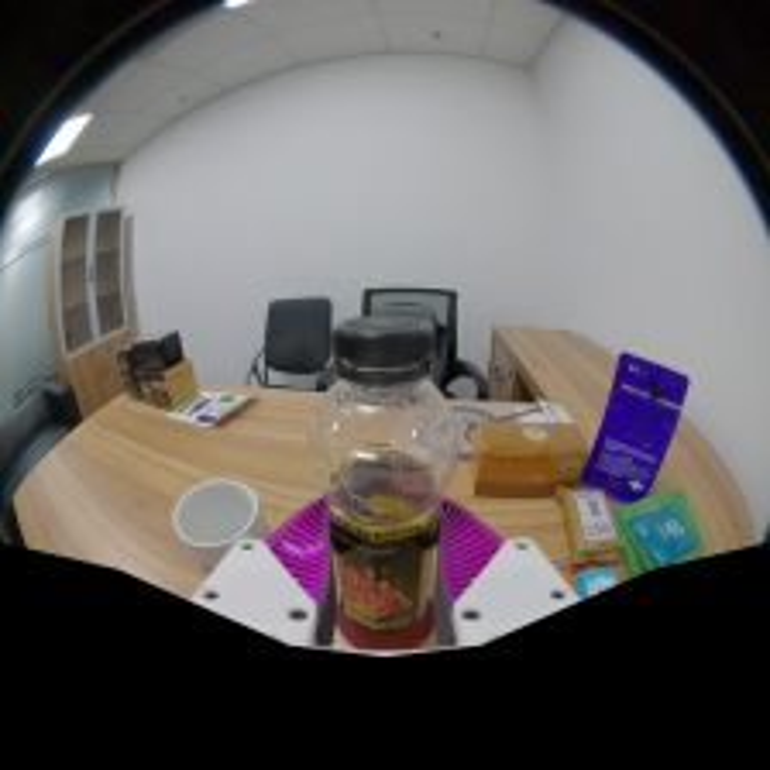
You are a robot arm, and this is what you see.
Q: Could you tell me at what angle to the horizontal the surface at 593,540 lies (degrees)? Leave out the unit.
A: 4
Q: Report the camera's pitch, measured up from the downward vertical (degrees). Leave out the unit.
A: 65
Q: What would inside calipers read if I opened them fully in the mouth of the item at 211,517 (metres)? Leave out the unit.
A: 0.08
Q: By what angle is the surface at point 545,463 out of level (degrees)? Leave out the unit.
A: 85
